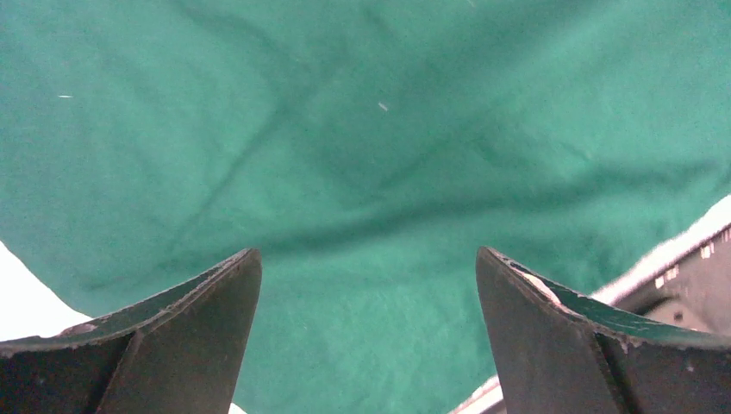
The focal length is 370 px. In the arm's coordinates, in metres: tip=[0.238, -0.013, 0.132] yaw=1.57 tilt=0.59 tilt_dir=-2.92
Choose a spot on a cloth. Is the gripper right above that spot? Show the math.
Cloth: at (364, 137)
Where the gripper would land: (393, 182)
Gap right in the image: about -0.020 m
Gap up in the image: about 0.031 m
Image right, in the arm's axes = (cos(yaw), sin(yaw)) = (cos(1.57), sin(1.57)) = (0.001, 1.000)
Image up, in the arm's axes = (-sin(yaw), cos(yaw)) = (-1.000, 0.001)
Move = gap right * image right + gap up * image up = -0.020 * (0.001, 1.000) + 0.031 * (-1.000, 0.001) = (-0.031, -0.020) m
New position = tip + move = (0.238, -0.013) + (-0.031, -0.020) = (0.207, -0.033) m
Distance to move = sqrt((-0.031)^2 + (-0.020)^2) = 0.037 m
Lined up (within 0.02 m)? 0.037 >= 0.02, so no
